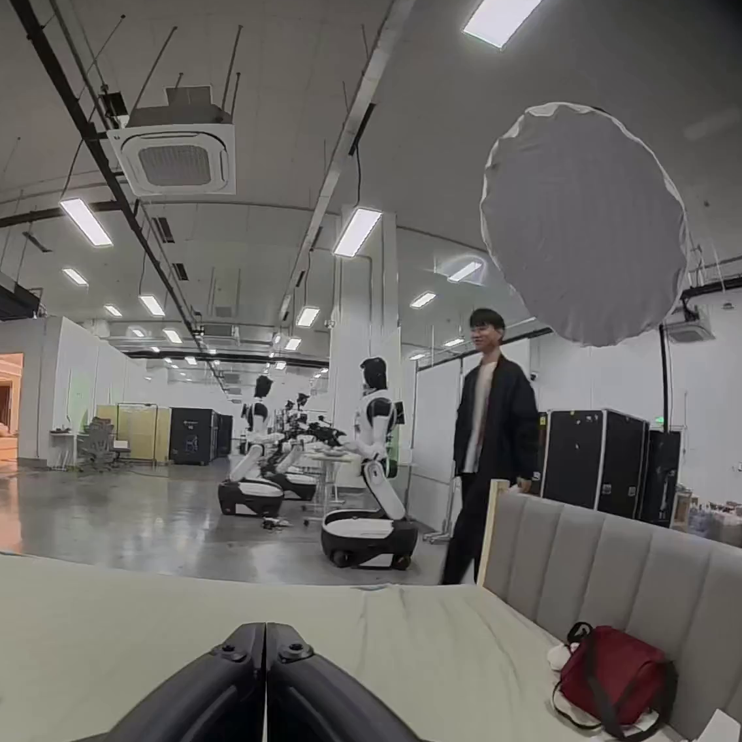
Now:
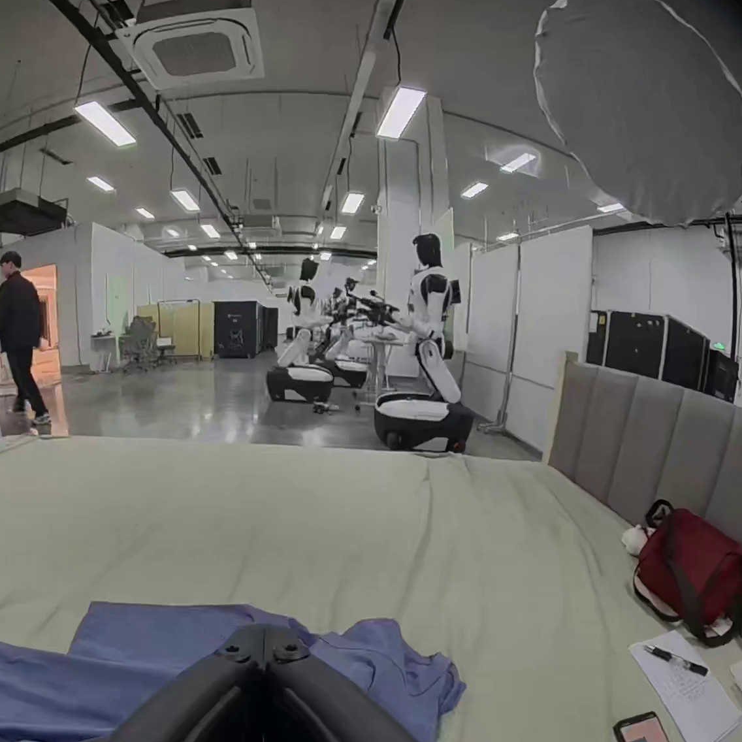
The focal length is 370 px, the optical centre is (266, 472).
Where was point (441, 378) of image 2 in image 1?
[385, 496]
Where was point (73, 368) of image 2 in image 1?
[30, 461]
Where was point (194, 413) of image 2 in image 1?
[146, 522]
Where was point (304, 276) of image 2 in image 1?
[258, 392]
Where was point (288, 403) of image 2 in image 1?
[238, 517]
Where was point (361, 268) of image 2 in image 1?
[314, 377]
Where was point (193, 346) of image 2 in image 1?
[148, 450]
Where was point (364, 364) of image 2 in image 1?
[313, 477]
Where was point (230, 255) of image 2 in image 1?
[190, 360]
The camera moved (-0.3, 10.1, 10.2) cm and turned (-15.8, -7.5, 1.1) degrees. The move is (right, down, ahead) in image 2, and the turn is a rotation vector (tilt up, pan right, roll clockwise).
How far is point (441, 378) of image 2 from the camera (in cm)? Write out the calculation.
Same point in image 1: (385, 496)
Lens distortion: too large to triangulate
Estimated depth ≈ 236.4 cm
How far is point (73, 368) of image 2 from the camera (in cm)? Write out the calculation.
Same point in image 1: (30, 461)
Lens distortion: too large to triangulate
Estimated depth ≈ 652.5 cm
